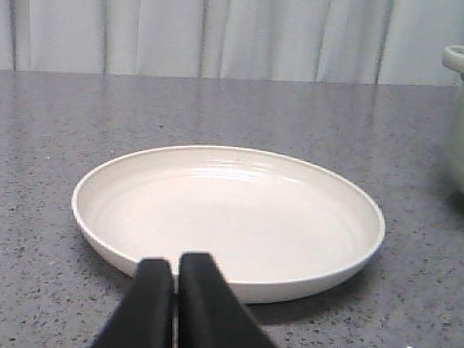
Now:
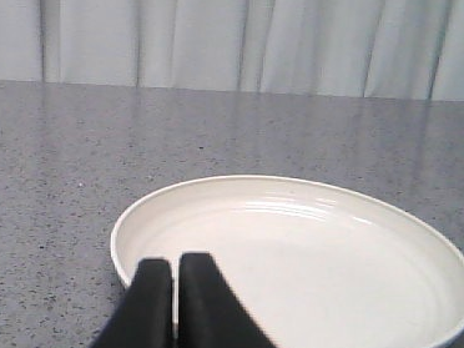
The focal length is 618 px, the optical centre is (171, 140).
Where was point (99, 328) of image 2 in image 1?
[62, 270]
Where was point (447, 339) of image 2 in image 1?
[354, 265]
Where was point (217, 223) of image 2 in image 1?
[170, 187]
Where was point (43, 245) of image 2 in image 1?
[13, 207]
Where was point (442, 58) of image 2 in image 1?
[386, 45]
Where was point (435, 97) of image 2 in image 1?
[381, 82]
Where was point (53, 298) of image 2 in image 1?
[22, 249]
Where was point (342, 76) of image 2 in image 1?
[295, 63]
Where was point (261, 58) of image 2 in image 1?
[220, 46]
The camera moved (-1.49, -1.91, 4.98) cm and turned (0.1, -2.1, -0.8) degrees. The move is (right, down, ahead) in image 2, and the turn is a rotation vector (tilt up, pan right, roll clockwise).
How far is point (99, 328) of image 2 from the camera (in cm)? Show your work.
Match in image 1: (62, 270)
Lens distortion: small
With the camera's turn undone = (62, 270) rotated by (-0.1, 2.1, 0.8) degrees = (83, 269)
Shift in y = 269 - 328 = -59 px
Pixels from centre = 269 - 140 = 129 px
Depth = (focal length * move down - pixels from centre * move ahead) / shift = (618 * (-1.91) - 129 * 4.98) / (-59) = (-1180.38 - 642.42) / (-59) = -1822.8 / (-59) = 30.9 cm
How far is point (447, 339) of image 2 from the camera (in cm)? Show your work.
Match in image 1: (354, 265)
Lens distortion: small
With the camera's turn undone = (354, 265) rotated by (-0.1, 2.1, 0.8) degrees = (377, 270)
Shift in x = 377 - 447 = -70 px
Pixels from centre = 377 - 171 = 206 px
Depth = (focal length * move right - pixels from centre * move ahead) / shift = (618 * (-1.49) - 206 * 4.98) / (-70) = (-920.82 - 1025.88) / (-70) = -1946.7 / (-70) = 27.8 cm
